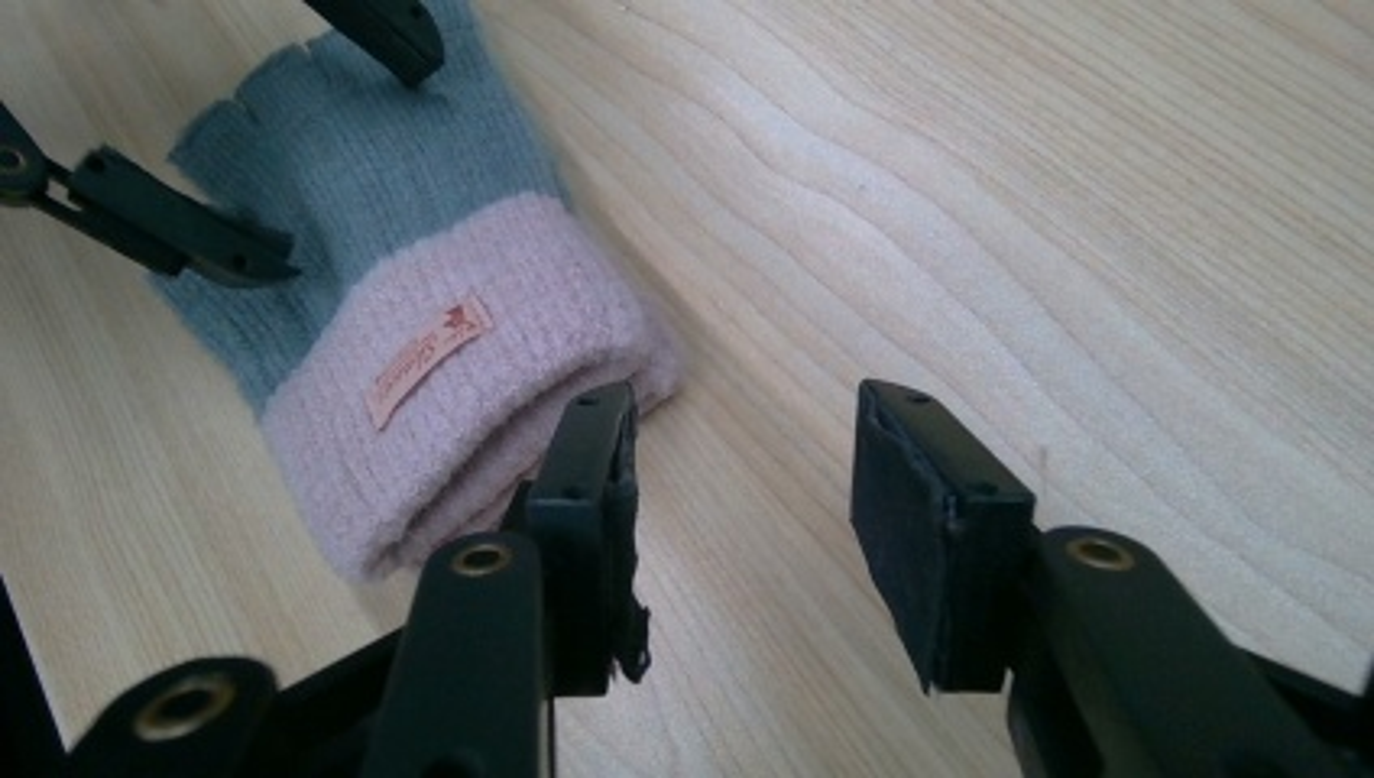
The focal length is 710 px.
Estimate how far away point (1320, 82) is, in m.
0.16
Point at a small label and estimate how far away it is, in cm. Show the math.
Position in the image: (465, 319)
Edge pixels: (370, 409), (481, 305)
Size in pixels = sqrt((481 - 370)^2 + (409 - 305)^2) = 152 px
Actual size ≈ 3.0 cm
Distance from the camera = focal length * actual size / size in pixels = 710 * 3.0 / 152 = 14.0 cm
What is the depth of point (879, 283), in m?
0.17
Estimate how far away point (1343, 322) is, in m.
0.14
